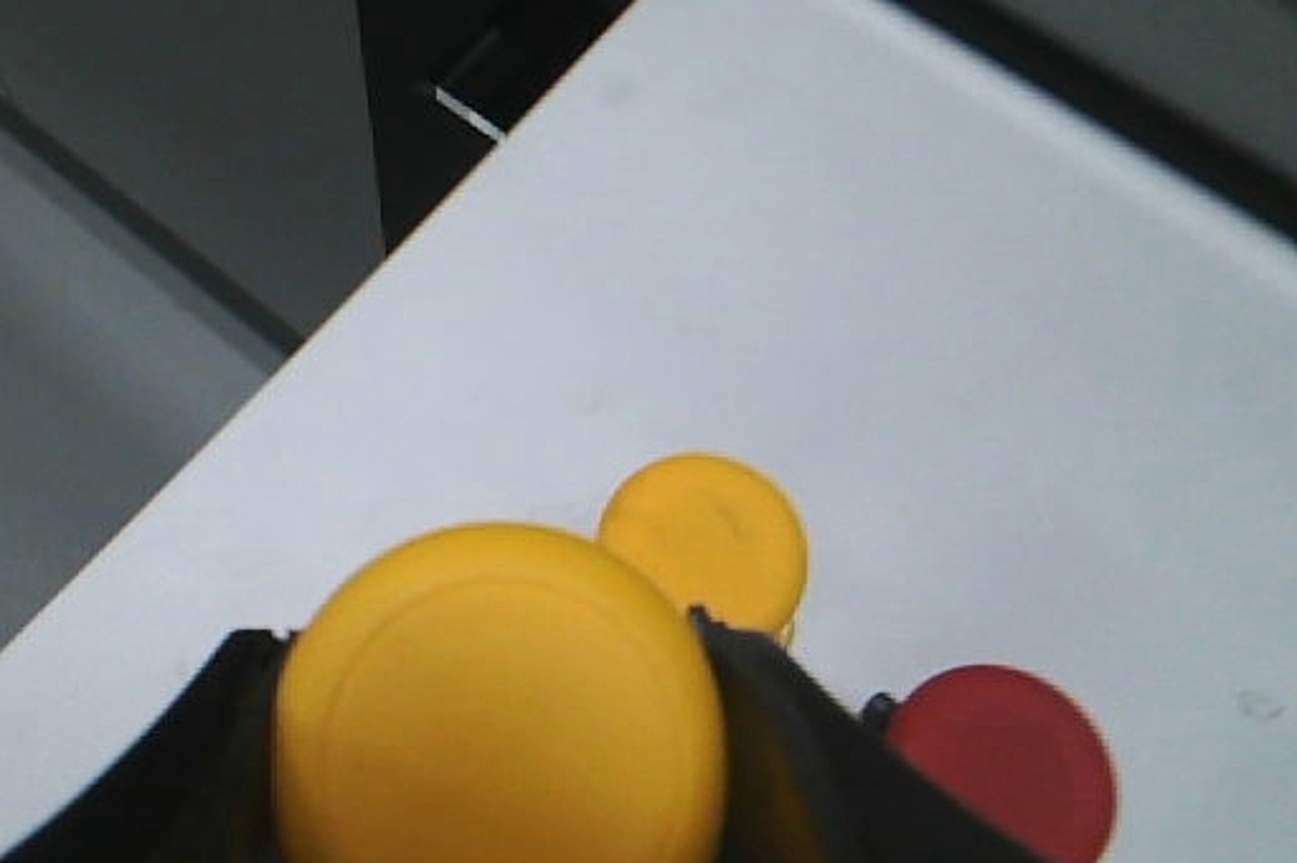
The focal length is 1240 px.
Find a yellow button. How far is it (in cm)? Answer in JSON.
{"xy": [503, 800], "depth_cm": 10.2}
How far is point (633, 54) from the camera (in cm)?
36.2
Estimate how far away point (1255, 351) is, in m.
0.324
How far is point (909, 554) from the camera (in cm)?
30.2
